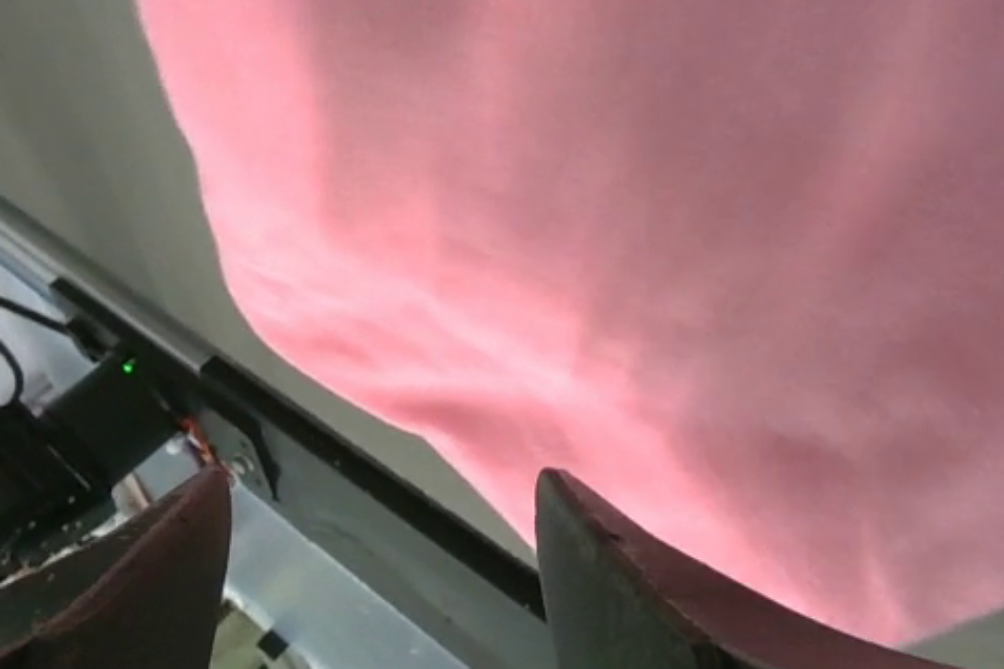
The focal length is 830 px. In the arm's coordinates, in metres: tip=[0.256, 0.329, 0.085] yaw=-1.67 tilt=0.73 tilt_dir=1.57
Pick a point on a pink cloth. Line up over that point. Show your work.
Pink cloth: pixel (651, 175)
Spot straight below the gripper: (538, 328)
Gap right in the picture ≈ 0.011 m
Gap up in the picture ≈ 0.046 m
Picture right, in the arm's axes = (cos(yaw), sin(yaw)) = (cos(-1.67), sin(-1.67)) = (-0.099, -0.995)
Picture up, in the arm's axes = (-sin(yaw), cos(yaw)) = (0.995, -0.099)
Move = gap right × picture right + gap up × picture up = 0.011 × (-0.099, -0.995) + 0.046 × (0.995, -0.099) = (0.045, -0.015) m
New position = tip + move = (0.256, 0.329) + (0.045, -0.015) = (0.301, 0.314) m
Length of the move = √(0.045² + (-0.015)²) = 0.047 m
Lined up before moving (within 0.02 m)? 0.047 ≥ 0.02, so no
